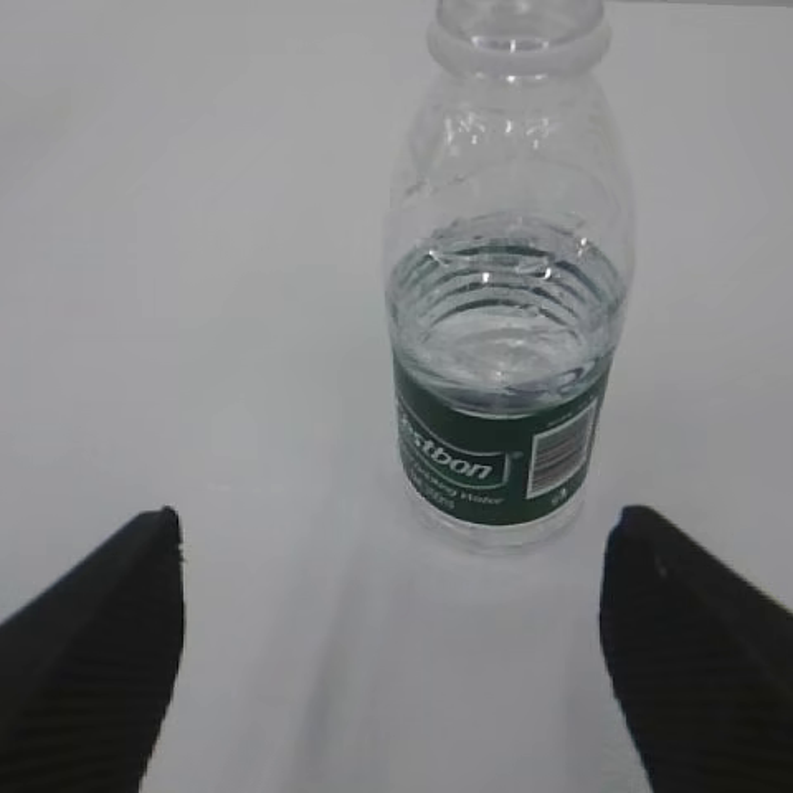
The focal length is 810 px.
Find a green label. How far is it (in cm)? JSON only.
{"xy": [494, 471], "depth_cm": 20.9}
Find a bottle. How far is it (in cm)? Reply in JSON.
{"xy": [509, 255], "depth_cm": 17.4}
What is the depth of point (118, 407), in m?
0.301
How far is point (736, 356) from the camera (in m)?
0.297
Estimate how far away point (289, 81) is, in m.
0.441
